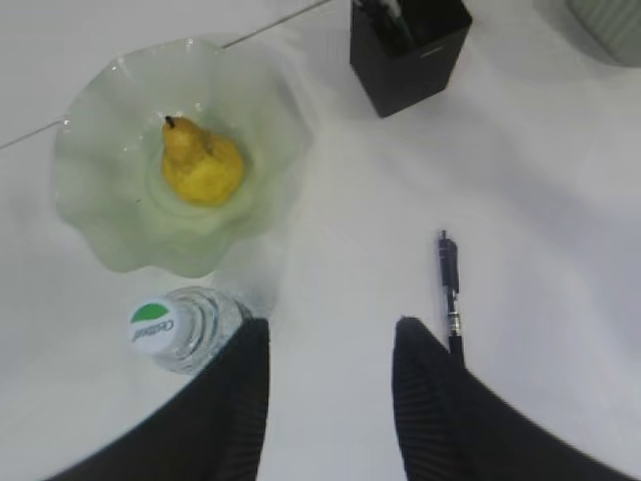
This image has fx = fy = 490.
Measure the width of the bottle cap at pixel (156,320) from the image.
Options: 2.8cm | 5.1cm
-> 2.8cm
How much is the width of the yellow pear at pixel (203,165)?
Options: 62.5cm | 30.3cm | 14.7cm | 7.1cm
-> 7.1cm
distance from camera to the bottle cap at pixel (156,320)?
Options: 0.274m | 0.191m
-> 0.274m
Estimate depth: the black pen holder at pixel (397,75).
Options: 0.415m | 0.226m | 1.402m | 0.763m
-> 0.415m
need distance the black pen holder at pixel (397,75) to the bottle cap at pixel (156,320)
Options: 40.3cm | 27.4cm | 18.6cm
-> 27.4cm
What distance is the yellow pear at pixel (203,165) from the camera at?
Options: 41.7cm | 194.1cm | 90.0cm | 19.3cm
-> 41.7cm
